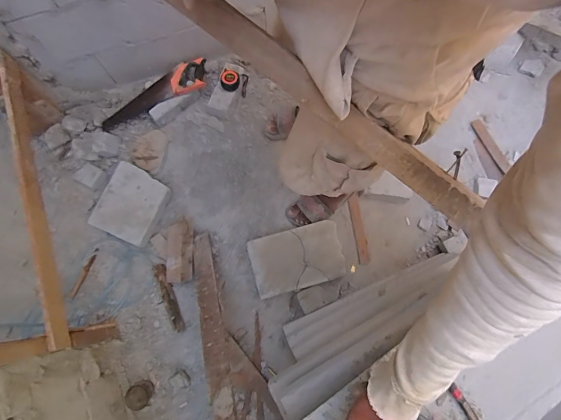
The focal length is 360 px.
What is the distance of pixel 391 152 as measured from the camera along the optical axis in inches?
20.59

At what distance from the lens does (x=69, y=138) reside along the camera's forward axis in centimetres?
139.8

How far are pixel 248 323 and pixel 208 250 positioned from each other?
0.945 feet

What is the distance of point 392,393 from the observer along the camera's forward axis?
44.4 cm

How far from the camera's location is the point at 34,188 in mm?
982

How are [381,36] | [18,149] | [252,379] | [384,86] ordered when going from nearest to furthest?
[381,36], [384,86], [18,149], [252,379]

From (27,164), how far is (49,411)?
635mm

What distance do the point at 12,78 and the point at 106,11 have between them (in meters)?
0.354

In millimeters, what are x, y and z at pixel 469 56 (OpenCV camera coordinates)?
(197, -160, 381)

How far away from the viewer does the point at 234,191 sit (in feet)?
4.491

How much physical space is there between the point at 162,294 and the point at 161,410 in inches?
14.88

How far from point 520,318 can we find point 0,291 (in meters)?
1.567

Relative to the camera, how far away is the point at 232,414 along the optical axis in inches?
31.38

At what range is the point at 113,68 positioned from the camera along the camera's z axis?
1330 mm

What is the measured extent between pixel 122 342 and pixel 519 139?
1.591 metres

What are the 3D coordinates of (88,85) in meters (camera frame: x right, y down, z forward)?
(-0.713, -0.463, 1.352)

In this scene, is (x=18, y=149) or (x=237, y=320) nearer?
(x=18, y=149)

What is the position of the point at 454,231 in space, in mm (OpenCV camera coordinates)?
(604, 76, 1267)

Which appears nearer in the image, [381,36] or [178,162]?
[381,36]

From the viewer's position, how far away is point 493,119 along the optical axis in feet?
4.627

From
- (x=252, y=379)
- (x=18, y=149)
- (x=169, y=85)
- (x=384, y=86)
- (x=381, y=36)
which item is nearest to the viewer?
(x=381, y=36)

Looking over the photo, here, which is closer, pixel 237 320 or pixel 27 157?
pixel 27 157

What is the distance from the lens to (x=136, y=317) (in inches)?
48.93
